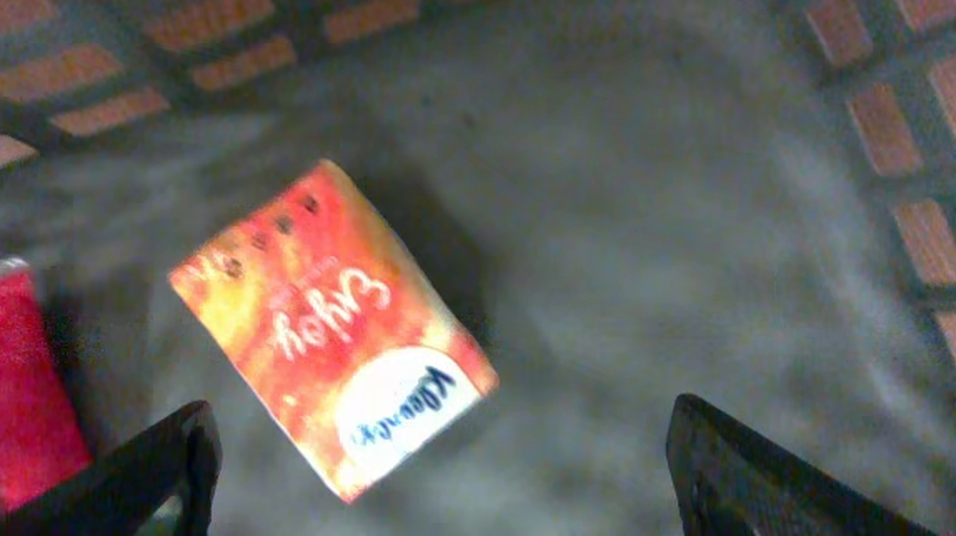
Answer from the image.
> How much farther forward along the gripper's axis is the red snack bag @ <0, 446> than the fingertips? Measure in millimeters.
In the pointing direction, the distance still to close between the jaws and the red snack bag @ <0, 446> is 25 millimeters.
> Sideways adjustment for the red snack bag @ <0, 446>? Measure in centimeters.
Lining my fingers up with the red snack bag @ <0, 446> takes a sideways move of 11 centimeters left.
